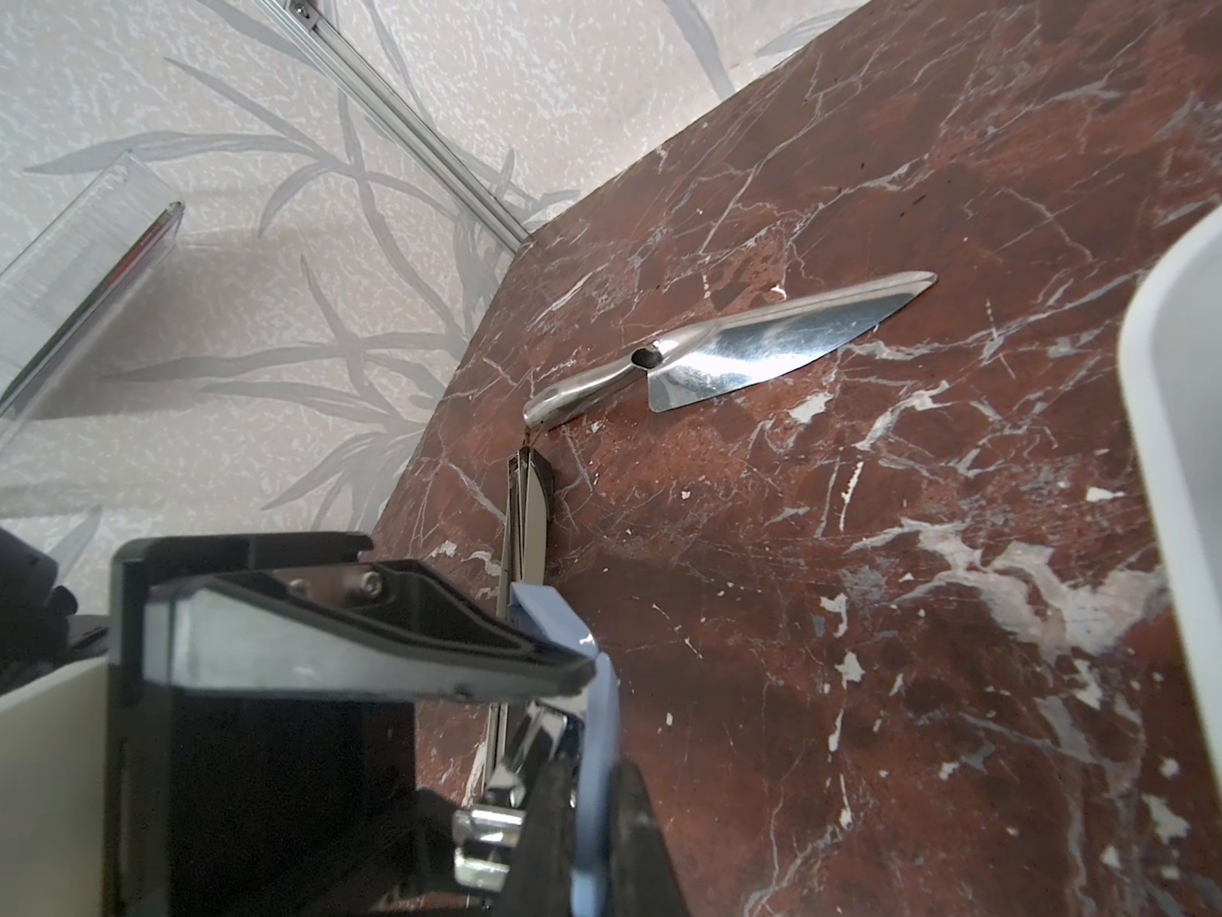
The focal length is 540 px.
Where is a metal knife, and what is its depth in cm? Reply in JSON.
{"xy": [721, 354], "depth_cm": 31.7}
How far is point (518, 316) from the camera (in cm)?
66.6
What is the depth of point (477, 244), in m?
0.838
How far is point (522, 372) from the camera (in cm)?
56.9
